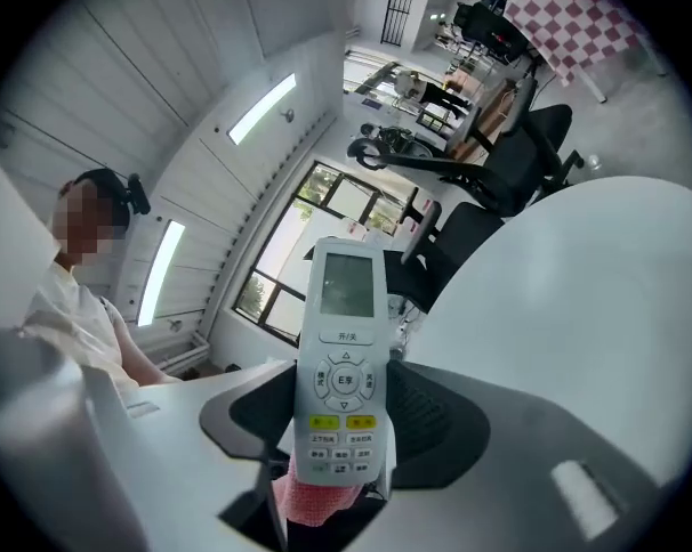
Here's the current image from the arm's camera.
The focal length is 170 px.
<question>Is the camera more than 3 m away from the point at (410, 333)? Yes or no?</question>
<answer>No.</answer>
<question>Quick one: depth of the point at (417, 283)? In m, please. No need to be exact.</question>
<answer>0.9 m.</answer>
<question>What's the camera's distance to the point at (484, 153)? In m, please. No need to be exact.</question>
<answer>1.7 m.</answer>
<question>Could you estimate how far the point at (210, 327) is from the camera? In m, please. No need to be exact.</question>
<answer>2.9 m.</answer>
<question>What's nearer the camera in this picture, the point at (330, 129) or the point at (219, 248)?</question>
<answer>The point at (219, 248).</answer>
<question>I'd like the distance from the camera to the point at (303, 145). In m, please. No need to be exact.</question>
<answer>3.0 m.</answer>
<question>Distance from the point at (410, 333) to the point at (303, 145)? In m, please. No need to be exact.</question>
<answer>3.9 m.</answer>
